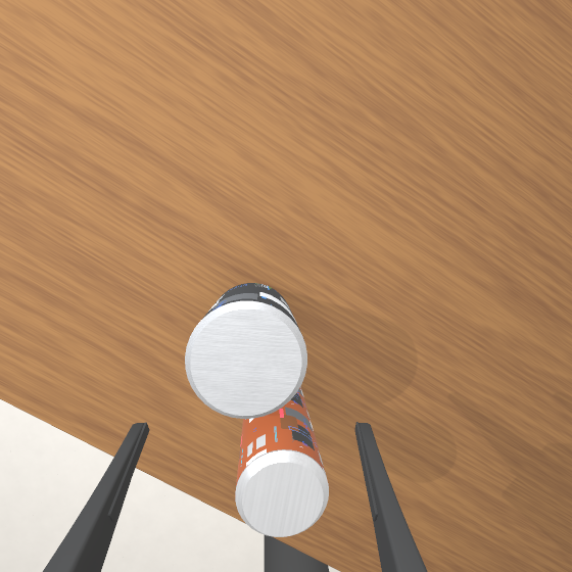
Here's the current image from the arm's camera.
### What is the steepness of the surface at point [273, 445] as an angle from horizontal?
90 degrees

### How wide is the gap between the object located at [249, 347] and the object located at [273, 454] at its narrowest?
1 cm

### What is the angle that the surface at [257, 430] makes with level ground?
90 degrees

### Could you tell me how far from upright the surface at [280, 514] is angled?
90 degrees

